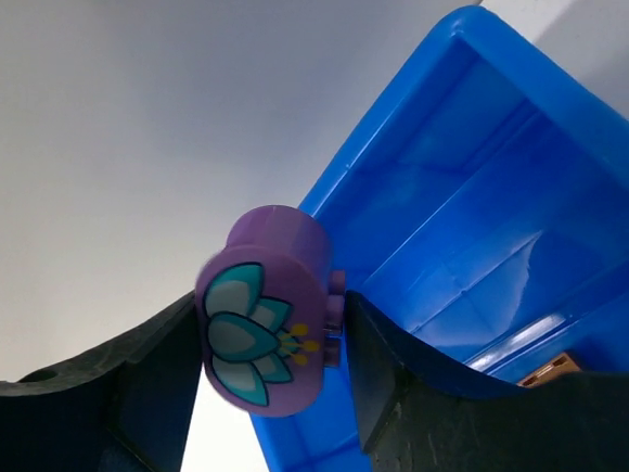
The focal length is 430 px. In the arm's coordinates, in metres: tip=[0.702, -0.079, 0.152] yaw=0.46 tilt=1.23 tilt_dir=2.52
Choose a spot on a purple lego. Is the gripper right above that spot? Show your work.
Purple lego: at (269, 327)
Spot straight below the gripper: (459, 299)
Error right in the image ~ 0.021 m (as if seen from straight overhead; perspective puts the point's pixel left of the landing spot)
Error up in the image ~ -0.007 m
Image right, in the arm's axes = (cos(yaw), sin(yaw)) = (cos(0.46), sin(0.46)) = (0.896, 0.444)
Image up, in the arm's axes = (-sin(yaw), cos(yaw)) = (-0.444, 0.896)
Move = error right * image right + error up * image up = 0.021 * (0.896, 0.444) + (-0.007) * (-0.444, 0.896) = (0.022, 0.003) m
New position = tip + move = (0.702, -0.079) + (0.022, 0.003) = (0.724, -0.076) m
Distance to move = sqrt(0.022**2 + 0.003**2) = 0.022 m
Lined up (within 0.02 m)? 0.022 >= 0.02, so no
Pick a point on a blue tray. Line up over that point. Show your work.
Blue tray: at (456, 206)
Spot straight below the gripper: (459, 299)
Error right in the image ~ 0.001 m
Error up in the image ~ 0.047 m
Image right, in the arm's axes = (cos(yaw), sin(yaw)) = (cos(0.46), sin(0.46)) = (0.896, 0.444)
Image up, in the arm's axes = (-sin(yaw), cos(yaw)) = (-0.444, 0.896)
Move = error right * image right + error up * image up = 0.001 * (0.896, 0.444) + 0.047 * (-0.444, 0.896) = (-0.020, 0.043) m
New position = tip + move = (0.702, -0.079) + (-0.020, 0.043) = (0.682, -0.036) m
Distance to move = sqrt((-0.020)**2 + 0.043**2) = 0.047 m
Lined up before the move (within 0.02 m)? 0.047 >= 0.02, so no
